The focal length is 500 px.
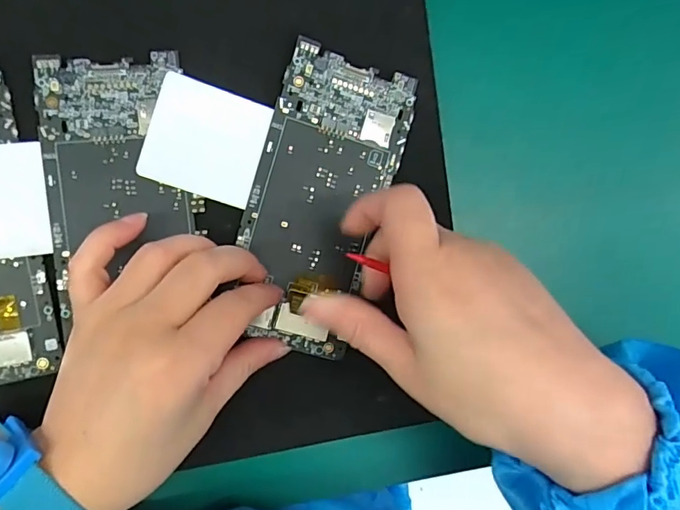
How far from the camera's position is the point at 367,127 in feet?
0.888

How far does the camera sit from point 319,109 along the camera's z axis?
0.265 meters

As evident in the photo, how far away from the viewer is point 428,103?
0.282 meters

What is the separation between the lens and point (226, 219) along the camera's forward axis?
25.7cm

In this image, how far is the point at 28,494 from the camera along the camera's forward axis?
0.187 metres

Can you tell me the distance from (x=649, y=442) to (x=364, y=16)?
0.231m

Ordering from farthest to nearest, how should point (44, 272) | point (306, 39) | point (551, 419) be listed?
point (306, 39) → point (44, 272) → point (551, 419)

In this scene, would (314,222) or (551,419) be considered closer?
(551,419)

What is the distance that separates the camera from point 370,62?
0.272 m

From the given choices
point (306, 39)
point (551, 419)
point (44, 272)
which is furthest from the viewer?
point (306, 39)

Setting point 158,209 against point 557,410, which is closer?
point 557,410

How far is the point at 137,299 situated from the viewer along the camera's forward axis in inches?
8.02

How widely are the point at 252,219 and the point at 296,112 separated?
2.40 inches

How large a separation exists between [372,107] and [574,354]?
15.5 centimetres

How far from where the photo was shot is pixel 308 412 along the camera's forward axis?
269 mm

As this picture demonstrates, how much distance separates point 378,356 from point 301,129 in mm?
125

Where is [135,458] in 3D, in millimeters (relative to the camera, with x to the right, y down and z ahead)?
(-82, 82, 196)

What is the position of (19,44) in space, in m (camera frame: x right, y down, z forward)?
(-0.155, -0.102, 0.231)

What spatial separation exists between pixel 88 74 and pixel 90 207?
0.213 ft

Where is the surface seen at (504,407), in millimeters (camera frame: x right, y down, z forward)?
(60, 56, 192)

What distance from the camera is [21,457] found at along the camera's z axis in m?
0.188

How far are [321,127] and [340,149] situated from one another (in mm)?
15

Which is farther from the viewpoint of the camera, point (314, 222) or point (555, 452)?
point (314, 222)
